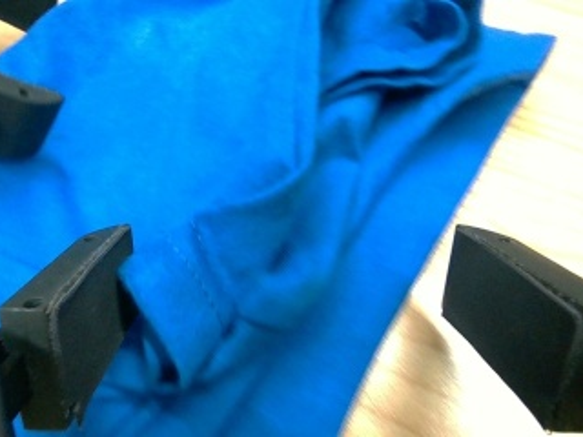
depth to the cloth near (235, 182): 10.3 cm
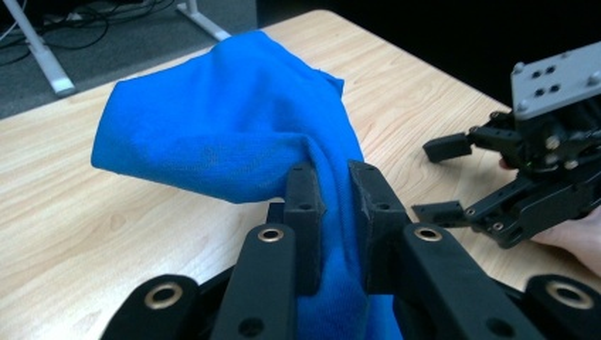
depth to the surface at (576, 245): 21.8 cm
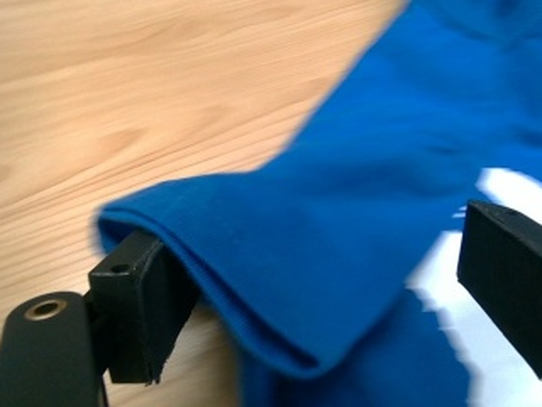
depth to the shirt near (293, 255): 9.6 cm
